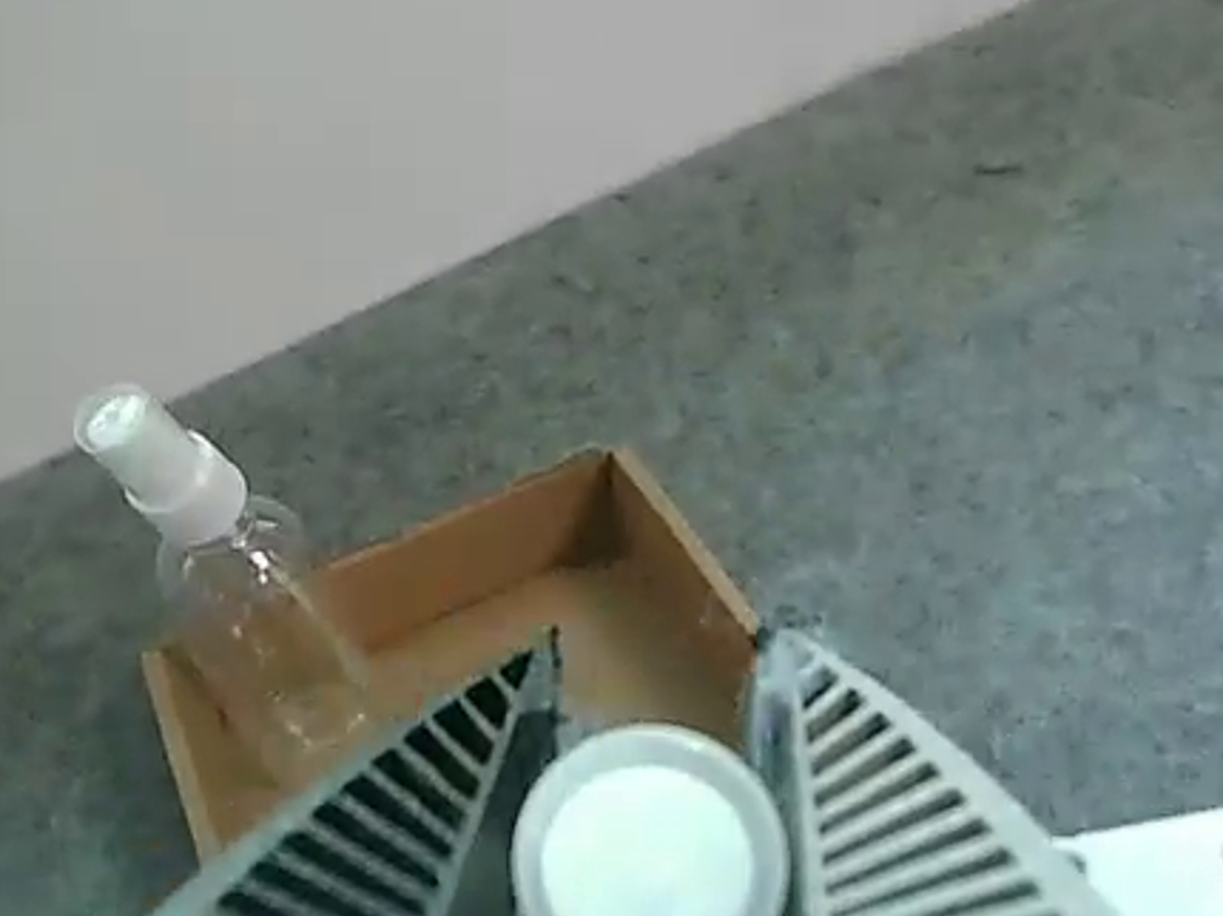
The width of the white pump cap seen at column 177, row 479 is 1.9 cm.
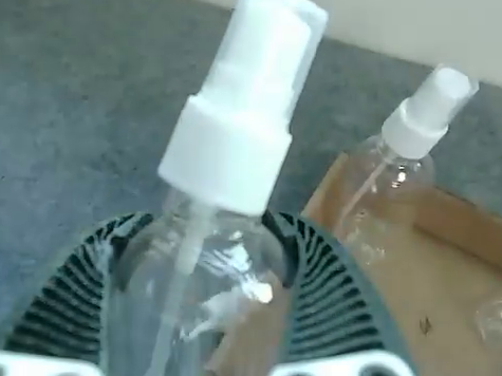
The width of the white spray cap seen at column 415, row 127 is 1.9 cm.
